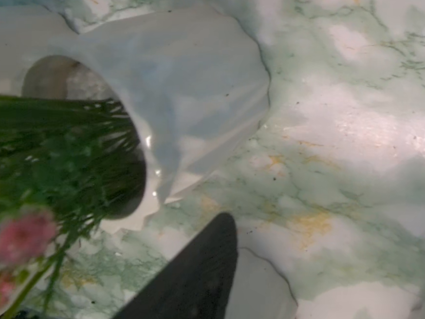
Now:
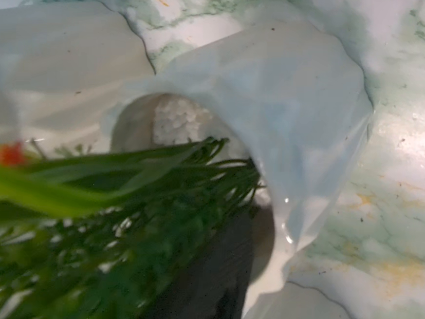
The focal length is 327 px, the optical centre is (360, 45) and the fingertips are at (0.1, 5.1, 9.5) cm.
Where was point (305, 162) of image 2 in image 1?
[177, 108]
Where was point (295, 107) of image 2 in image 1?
[167, 65]
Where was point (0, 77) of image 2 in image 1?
out of view
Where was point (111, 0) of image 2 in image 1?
[51, 2]
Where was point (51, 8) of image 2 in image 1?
out of view
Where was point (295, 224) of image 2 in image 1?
[165, 158]
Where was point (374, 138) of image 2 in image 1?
[275, 103]
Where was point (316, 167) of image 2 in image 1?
[190, 113]
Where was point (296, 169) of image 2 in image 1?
[167, 114]
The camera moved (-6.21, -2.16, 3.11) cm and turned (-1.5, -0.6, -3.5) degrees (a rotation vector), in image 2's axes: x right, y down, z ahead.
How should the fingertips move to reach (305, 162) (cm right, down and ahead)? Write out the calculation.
Match in image 1: (177, 108)
Lens distortion: small
Without the rotation = (177, 108) rotated by (1.5, 0.6, 3.5) degrees = (179, 88)
Disparity in x = 179 - 305 = -126 px
Pixels from centre = 179 - 360 = -181 px
Depth = (focal length · move right - pixels from centre · move ahead) / disparity = (327 · (-6.21) - (-181) · 3.11) / (-126) = (-2030.67 - (-562.91)) / (-126) = -1467.76 / (-126) = 11.6 cm
Right of the camera ≈ -2.0 cm
Down from the camera ≈ 3.9 cm
From the fingertips = (right, down, depth) - fingertips = (-2.0, 3.9, 11.6) - (0.1, 5.1, 9.5) = (-2.1, -1.2, 2.1) cm
Between the fingers? no
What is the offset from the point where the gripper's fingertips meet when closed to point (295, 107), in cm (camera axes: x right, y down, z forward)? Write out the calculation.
Match in image 1: (167, 65)
Lens distortion: small
Without the rotation = (167, 65) rotated by (1.5, 0.6, 3.5) degrees = (171, 45)
Disparity in x = 171 - 295 = -124 px
Pixels from centre = 171 - 360 = -189 px
Depth = (focal length · move right - pixels from centre · move ahead) / disparity = (327 · (-6.21) - (-189) · 3.11) / (-124) = (-2030.67 - (-587.79)) / (-124) = -1442.88 / (-124) = 11.6 cm
Right of the camera = (x - centre x) · depth / focal length = (295 - 360) · 11.6 / 327 = -2.3 cm
Down from the camera = (y - centre y) · depth / focal length = (107 - 45) · 11.6 / 327 = 2.2 cm
From the fingertips = (right, down, depth) - fingertips = (-2.3, 2.2, 11.6) - (0.1, 5.1, 9.5) = (-2.4, -2.9, 2.1) cm
Between the fingers? no
